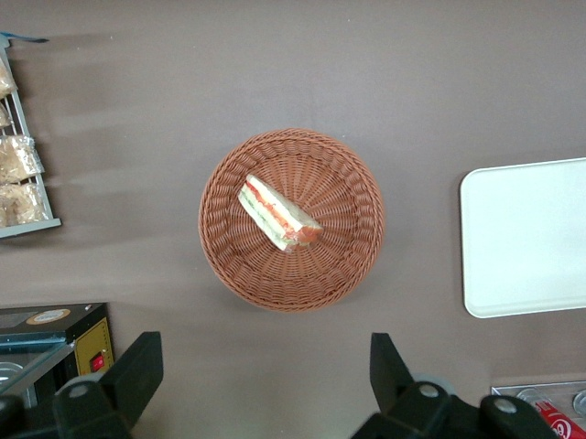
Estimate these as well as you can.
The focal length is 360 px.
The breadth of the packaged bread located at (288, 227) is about 6 cm.
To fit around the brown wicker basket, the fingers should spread 29 cm.
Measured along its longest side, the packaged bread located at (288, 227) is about 14 cm.
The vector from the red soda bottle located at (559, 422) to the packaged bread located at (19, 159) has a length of 100 cm.
